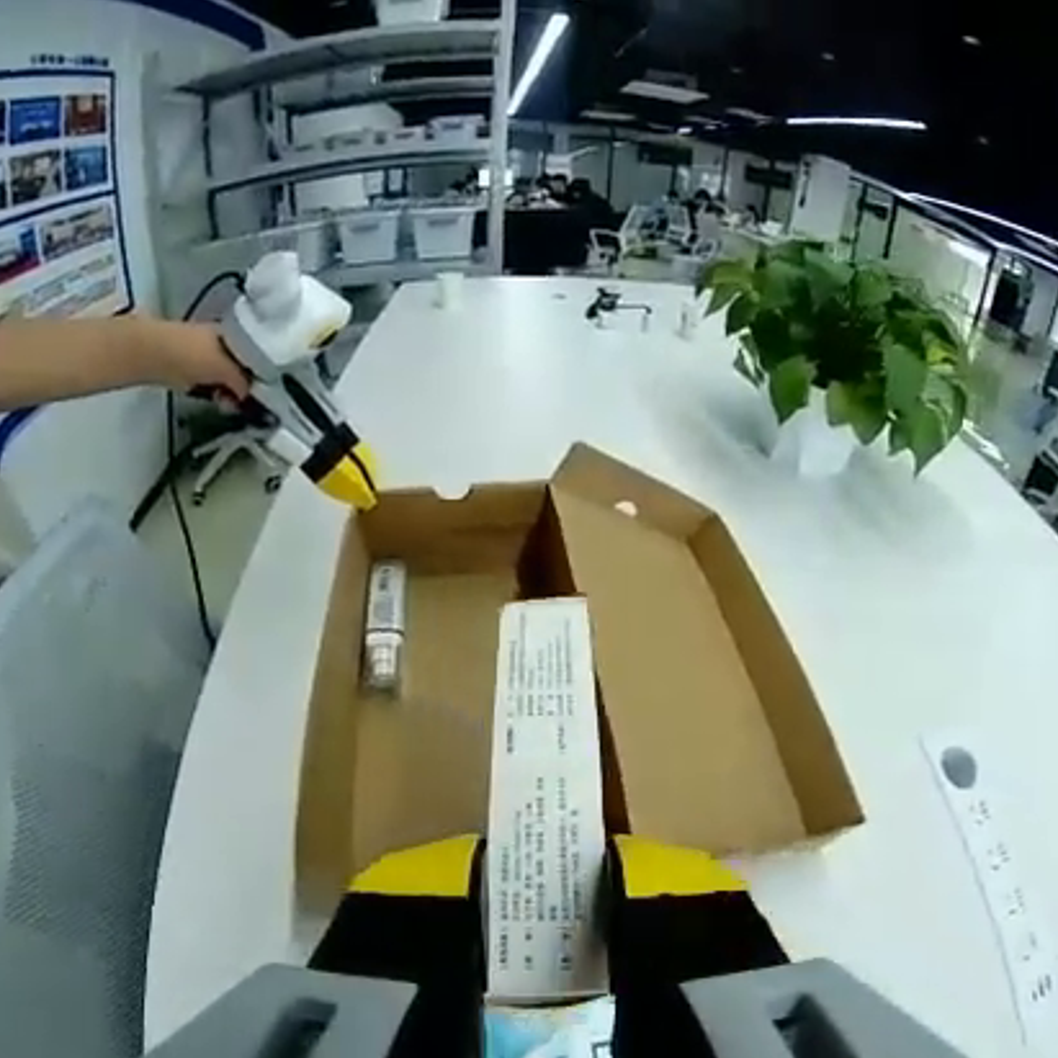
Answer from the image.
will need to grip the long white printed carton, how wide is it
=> 0.026 m.
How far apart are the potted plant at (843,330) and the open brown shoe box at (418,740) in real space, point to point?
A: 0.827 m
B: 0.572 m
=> B
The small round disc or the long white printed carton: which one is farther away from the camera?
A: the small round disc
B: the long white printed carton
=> A
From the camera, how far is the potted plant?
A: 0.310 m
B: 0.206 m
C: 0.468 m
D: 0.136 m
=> C
